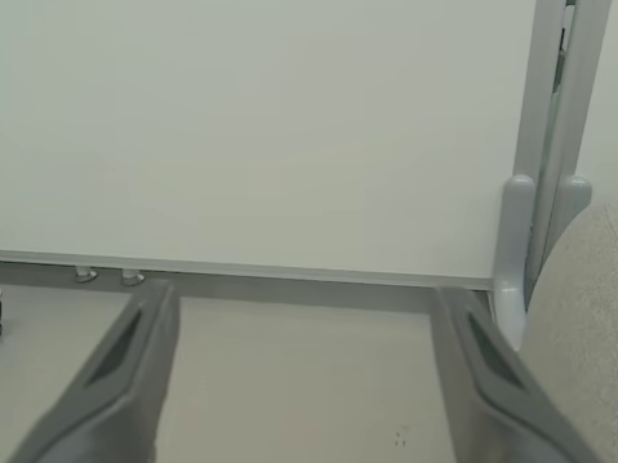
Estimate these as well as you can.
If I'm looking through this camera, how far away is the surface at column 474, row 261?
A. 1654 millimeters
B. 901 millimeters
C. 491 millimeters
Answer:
B
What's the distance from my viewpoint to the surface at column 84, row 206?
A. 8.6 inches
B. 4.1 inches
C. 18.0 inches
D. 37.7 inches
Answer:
D
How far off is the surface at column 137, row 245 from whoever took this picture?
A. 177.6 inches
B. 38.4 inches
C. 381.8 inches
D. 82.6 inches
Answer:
B
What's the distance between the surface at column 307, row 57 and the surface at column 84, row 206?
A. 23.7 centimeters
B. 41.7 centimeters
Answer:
B
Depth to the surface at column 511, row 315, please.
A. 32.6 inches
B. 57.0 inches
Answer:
A
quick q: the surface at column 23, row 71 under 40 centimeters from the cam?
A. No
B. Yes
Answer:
A
